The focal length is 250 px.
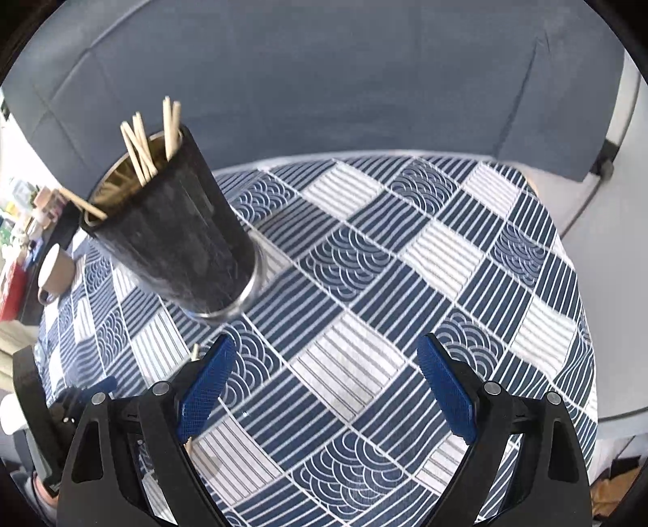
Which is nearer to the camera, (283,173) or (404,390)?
(404,390)

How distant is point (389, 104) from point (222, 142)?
24.0cm

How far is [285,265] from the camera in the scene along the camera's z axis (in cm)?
26.1

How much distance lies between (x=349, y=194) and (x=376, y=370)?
207 mm

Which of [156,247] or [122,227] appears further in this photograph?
[156,247]

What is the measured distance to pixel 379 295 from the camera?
23.1 cm

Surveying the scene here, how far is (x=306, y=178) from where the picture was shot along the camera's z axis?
32.1 centimetres

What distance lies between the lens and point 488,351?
0.609 ft

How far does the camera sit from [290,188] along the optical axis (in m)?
0.317

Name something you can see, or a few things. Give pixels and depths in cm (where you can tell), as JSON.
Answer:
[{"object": "beige mug", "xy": [55, 272]}, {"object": "grey sheet", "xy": [324, 81], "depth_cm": 23.3}]

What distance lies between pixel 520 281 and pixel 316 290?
0.746 ft

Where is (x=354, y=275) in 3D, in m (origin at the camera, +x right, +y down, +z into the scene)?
(0.030, 0.006, 0.245)

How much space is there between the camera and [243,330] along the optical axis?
0.231 meters

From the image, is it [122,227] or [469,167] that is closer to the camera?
[122,227]

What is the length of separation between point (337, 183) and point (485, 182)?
0.210 metres

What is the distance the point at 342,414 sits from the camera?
0.596 feet

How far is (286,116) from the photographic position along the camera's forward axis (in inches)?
11.00

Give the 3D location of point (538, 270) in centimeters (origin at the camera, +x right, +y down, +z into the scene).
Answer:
(25.4, 0.0, 21.3)
